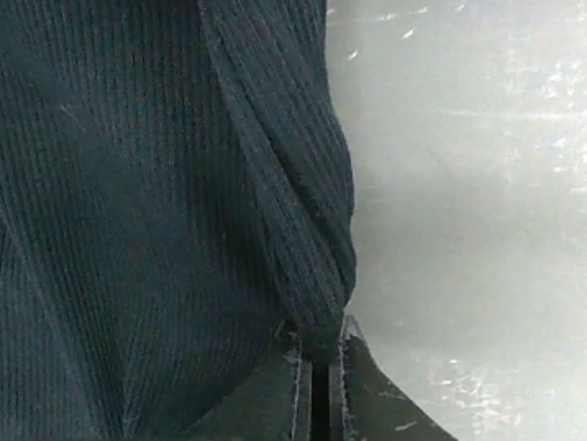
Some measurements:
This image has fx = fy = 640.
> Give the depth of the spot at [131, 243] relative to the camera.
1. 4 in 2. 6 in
2
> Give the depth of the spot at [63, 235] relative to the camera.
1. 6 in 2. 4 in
1
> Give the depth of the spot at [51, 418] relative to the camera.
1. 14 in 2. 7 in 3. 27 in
2
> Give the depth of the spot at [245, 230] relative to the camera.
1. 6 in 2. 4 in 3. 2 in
1
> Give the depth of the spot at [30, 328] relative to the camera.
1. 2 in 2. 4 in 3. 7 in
3
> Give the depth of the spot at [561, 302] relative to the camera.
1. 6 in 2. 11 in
1
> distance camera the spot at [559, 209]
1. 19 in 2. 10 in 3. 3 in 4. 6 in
4
